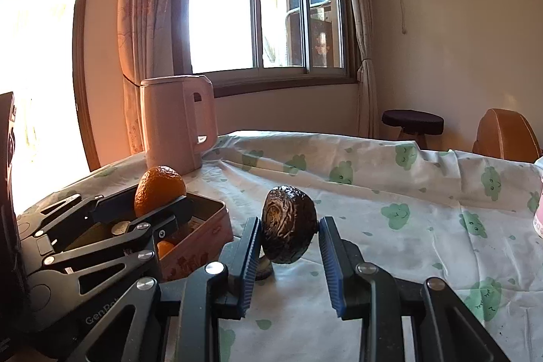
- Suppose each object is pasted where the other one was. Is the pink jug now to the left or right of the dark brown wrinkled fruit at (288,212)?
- Right
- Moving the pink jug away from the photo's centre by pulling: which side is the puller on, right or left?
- Left
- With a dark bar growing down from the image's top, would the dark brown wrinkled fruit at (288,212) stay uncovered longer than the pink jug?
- Yes
